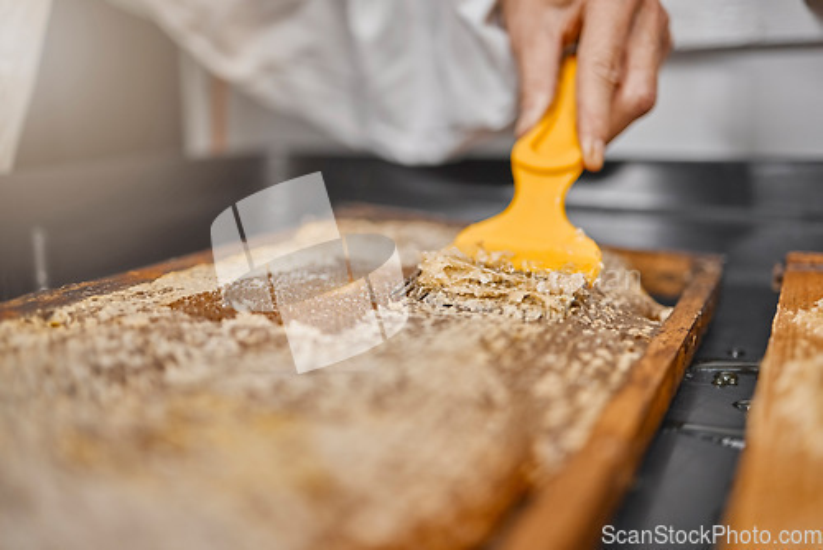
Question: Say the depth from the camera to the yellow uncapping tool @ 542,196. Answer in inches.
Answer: 18.1 inches

